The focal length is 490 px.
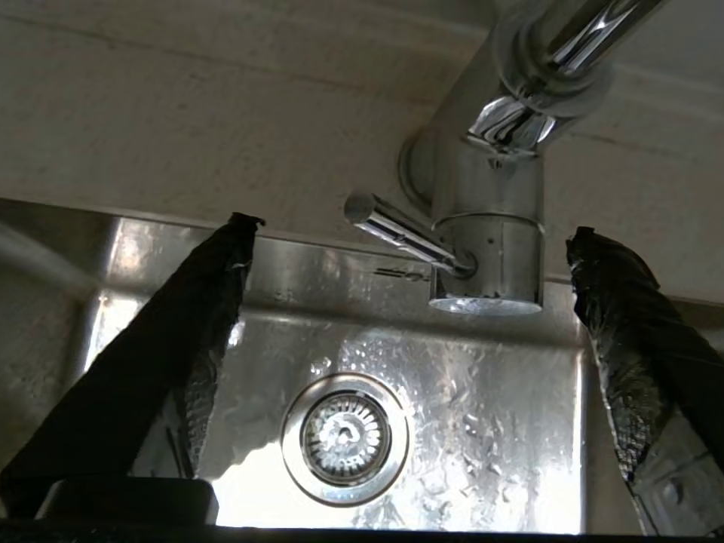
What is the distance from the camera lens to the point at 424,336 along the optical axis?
449 mm

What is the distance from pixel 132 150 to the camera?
0.781ft

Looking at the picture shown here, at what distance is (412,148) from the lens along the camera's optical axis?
254 millimetres

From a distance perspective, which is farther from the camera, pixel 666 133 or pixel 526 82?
pixel 666 133

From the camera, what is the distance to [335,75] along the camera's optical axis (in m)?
0.26

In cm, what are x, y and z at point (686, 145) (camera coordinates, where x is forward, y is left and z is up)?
(27.8, -18.5, 7.2)

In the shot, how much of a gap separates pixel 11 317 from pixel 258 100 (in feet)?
0.63

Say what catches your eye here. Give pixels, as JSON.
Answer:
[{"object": "chrome tap lever", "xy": [397, 229]}]

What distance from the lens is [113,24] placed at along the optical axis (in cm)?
24.3

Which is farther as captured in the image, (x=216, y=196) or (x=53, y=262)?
(x=53, y=262)

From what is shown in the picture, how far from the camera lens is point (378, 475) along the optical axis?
1.397 ft

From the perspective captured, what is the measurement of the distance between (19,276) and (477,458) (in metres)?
0.38

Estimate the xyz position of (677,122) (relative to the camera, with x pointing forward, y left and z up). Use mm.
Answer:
(278, -179, 85)

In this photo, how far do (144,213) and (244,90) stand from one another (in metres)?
0.08

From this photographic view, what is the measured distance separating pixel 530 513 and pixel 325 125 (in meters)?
0.39

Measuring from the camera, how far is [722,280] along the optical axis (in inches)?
10.80

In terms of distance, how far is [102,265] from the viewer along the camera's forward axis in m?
0.35
